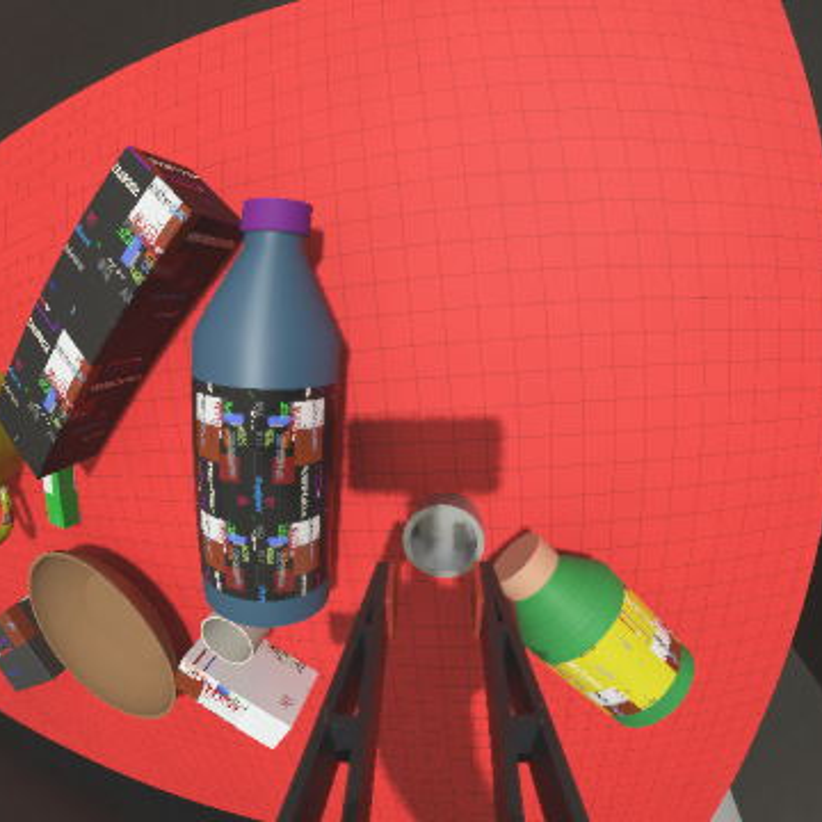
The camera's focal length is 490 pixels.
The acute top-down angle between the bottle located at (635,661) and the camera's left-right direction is 44°.
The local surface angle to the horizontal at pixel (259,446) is 23°.
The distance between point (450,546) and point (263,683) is 13.9 cm.
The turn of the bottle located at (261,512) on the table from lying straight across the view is 85°.
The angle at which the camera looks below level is 75°.
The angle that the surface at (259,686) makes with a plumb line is 0°.
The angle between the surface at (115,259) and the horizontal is 0°.
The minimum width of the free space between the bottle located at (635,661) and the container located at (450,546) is 0.7 cm.
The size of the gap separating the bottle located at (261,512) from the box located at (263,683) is 5.4 cm.
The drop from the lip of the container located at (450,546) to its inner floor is 1.8 cm.
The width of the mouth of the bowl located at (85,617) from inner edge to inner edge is 13.7 cm.
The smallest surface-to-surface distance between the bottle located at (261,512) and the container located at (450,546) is 3.4 cm.
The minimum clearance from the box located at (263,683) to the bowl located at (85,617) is 0.9 cm.
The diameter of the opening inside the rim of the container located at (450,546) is 3.1 cm.
